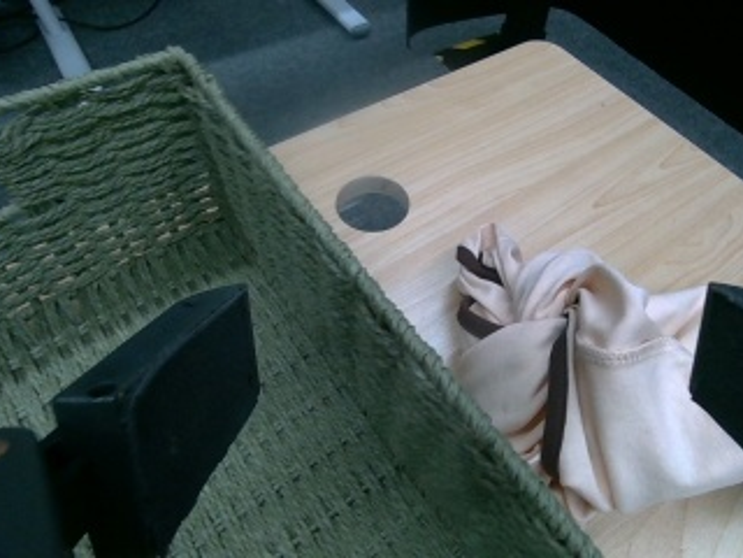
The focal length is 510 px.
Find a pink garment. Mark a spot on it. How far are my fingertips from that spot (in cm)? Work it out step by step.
Where the fingertips would meet: pixel (468, 312), depth ~ 11.4 cm
Pink garment: pixel (648, 454), depth ~ 19.9 cm
Ahead = object depth - fingertip depth = 19.9 - 11.4 = 8.5 cm
Right of the fingertips ~ 7.9 cm
Down from the fingertips ~ 6.2 cm
Distance = sqrt(ahead**2 + right**2 + down**2) = sqrt(8.5**2 + 7.9**2 + 6.2**2) = 13.2 cm
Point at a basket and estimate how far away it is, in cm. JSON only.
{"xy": [159, 212], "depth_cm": 28.1}
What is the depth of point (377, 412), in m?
0.23
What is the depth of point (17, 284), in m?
0.26
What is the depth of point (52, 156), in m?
0.22
